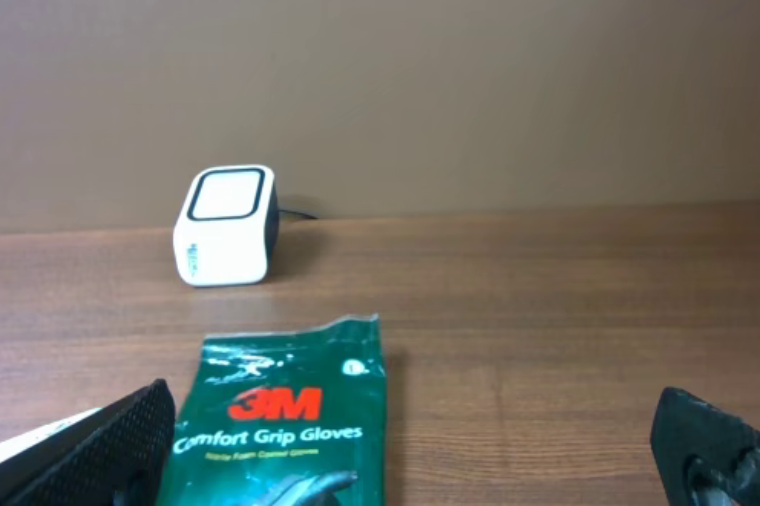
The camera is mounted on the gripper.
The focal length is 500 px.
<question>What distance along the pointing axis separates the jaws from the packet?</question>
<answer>15.8 cm</answer>
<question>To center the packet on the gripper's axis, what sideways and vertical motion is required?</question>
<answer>8.3 cm to the left / 16.6 cm down</answer>
